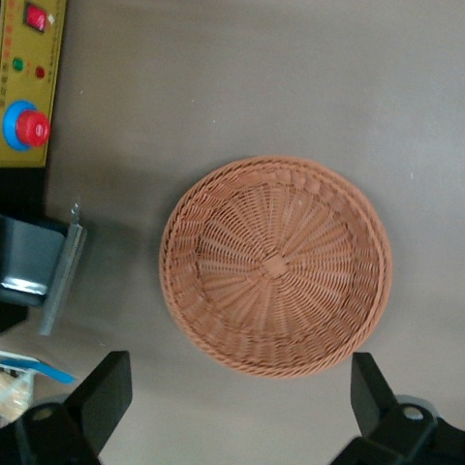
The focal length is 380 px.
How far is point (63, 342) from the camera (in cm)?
58.6
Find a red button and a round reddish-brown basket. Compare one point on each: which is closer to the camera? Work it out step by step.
Red button: pixel (31, 126), depth ≈ 42.9 cm
Round reddish-brown basket: pixel (276, 259), depth ≈ 50.8 cm
Compare the depths: 42.9 < 50.8
Answer: red button
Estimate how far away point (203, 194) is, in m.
0.468
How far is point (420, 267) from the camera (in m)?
0.513
